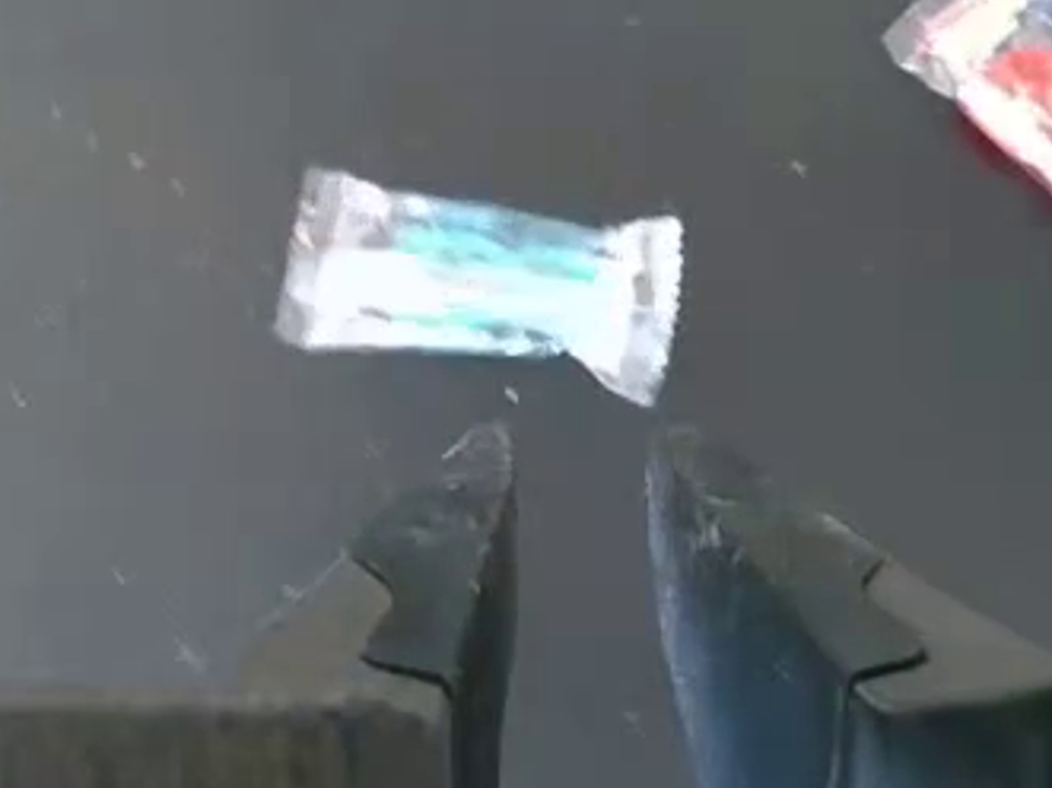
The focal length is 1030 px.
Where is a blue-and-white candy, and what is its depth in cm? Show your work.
Pixel: (478, 284)
Edge pixels: (286, 250), (675, 314)
Apparent span = sqrt((675 - 286)**2 + (314 - 250)**2) = 394 px
Real span ~ 8.3 cm
Depth = focal length * real span / apparent span = 1030 * 8.3 / 394 = 21.7 cm
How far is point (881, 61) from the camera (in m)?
0.236
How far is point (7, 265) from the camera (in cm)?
21.2
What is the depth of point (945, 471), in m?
0.212
